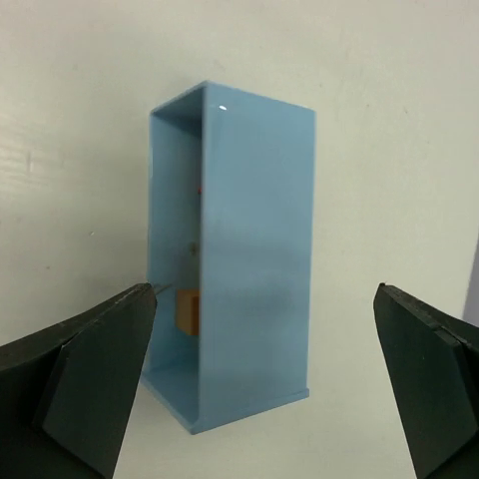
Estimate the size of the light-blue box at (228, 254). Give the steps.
Actual span ≈ 15.6 cm
Edge pixels: (223, 423), (233, 88)
Span in pixels = √((233 − 223)² + (423 − 88)²) = 335 px
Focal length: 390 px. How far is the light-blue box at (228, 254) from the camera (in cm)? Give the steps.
Depth = focal length × actual span ÷ span in pixels = 390 × 15.6 ÷ 335 = 18.2 cm
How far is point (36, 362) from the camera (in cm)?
7.5
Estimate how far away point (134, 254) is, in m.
0.235
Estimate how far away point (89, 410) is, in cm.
9.6
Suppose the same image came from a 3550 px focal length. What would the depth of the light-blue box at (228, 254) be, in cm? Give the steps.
Depth = focal length × actual span ÷ span in pixels = 3550 × 15.6 ÷ 335 = 165.3 cm
